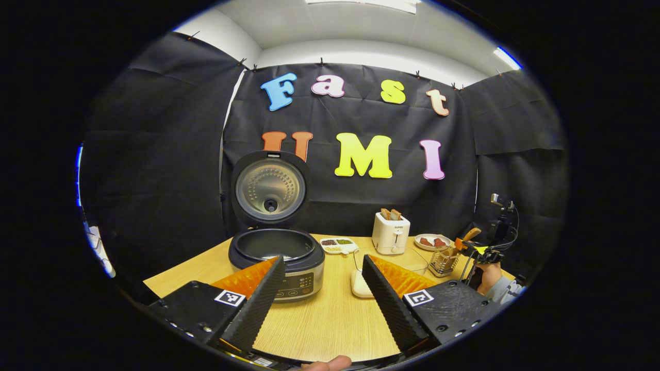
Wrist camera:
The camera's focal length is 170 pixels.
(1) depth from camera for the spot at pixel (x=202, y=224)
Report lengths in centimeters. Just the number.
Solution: 70.3
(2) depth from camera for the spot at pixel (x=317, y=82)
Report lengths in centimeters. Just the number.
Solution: 87.6
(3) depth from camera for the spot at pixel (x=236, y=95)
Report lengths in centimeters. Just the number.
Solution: 83.6
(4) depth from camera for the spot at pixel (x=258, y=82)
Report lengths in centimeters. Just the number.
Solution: 85.5
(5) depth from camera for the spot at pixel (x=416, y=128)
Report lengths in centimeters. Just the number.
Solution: 82.9
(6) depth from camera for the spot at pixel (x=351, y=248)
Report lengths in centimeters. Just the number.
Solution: 61.0
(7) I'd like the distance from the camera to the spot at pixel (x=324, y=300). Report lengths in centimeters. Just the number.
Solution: 29.2
